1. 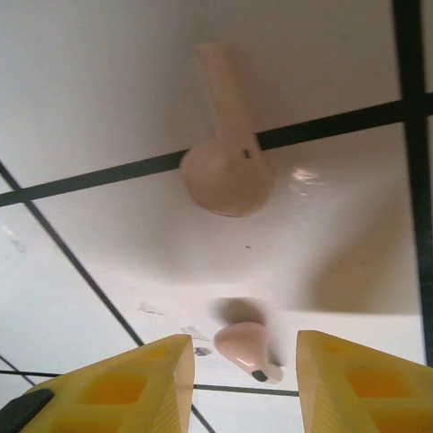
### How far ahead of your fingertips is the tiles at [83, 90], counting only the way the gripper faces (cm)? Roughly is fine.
1 centimetre.

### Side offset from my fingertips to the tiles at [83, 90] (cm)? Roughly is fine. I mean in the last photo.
Left: 3 centimetres.

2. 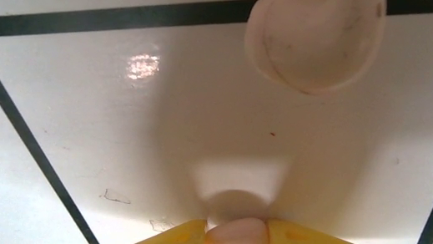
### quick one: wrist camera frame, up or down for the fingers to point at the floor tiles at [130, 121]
Up.

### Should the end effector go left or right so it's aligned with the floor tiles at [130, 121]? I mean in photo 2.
Left.

